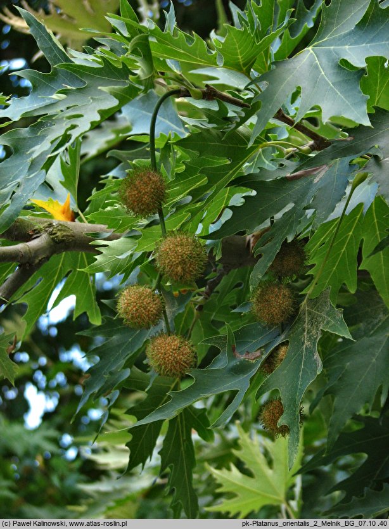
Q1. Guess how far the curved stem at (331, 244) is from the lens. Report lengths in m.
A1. Roughly 0.489 meters.

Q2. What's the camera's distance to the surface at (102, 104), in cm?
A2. Around 45.2 centimeters.

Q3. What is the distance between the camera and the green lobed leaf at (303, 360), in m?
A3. It's about 0.456 meters away.

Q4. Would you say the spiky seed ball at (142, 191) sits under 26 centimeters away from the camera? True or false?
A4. false

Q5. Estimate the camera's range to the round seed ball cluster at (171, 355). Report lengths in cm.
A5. Around 48.6 centimeters.

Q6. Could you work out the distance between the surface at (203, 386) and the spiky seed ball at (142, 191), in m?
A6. Best guess: 0.101 meters.

